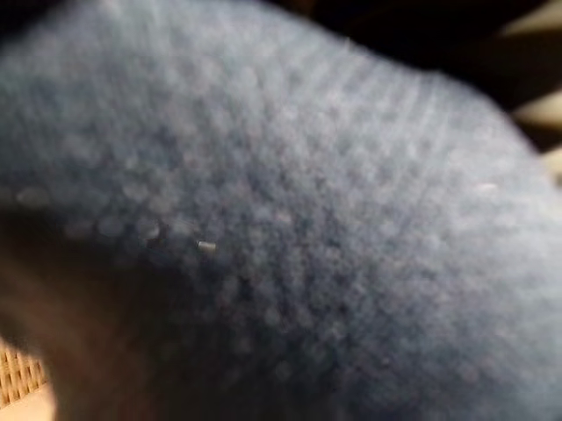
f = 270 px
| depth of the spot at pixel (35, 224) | 2 inches |
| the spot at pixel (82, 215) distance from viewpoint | 2 inches |
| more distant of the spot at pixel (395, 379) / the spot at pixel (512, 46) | The spot at pixel (512, 46) |
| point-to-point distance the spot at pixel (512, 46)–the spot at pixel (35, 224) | 4 inches |
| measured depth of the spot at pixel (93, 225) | 2 inches |
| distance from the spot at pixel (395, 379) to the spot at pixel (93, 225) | 2 inches |
